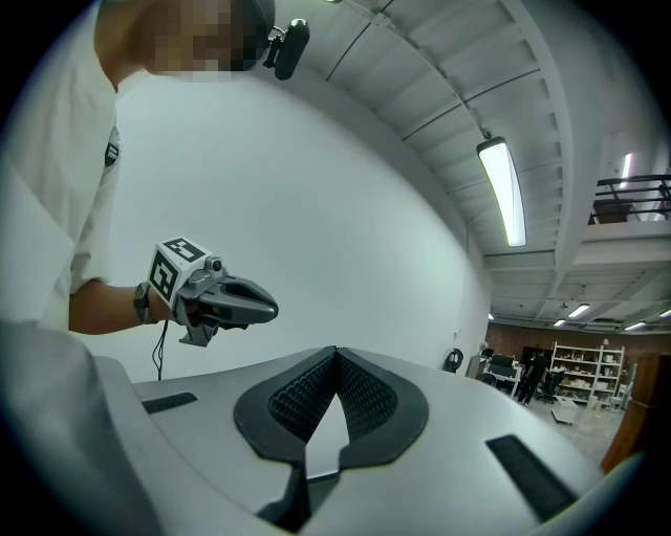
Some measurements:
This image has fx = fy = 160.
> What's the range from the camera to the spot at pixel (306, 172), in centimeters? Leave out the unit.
60.9
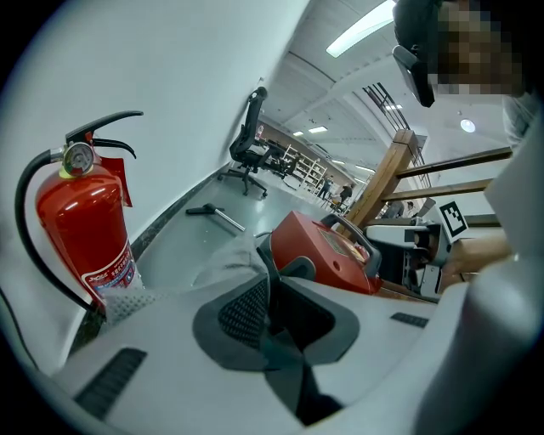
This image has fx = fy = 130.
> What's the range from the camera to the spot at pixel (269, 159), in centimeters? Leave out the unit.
138.0
